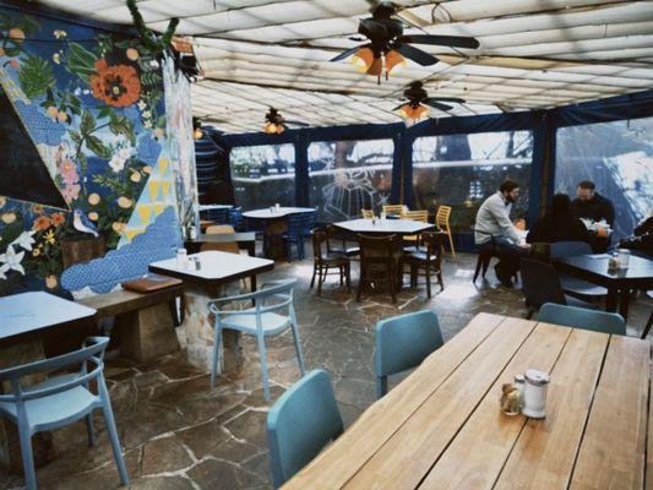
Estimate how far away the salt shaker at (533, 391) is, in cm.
157.8
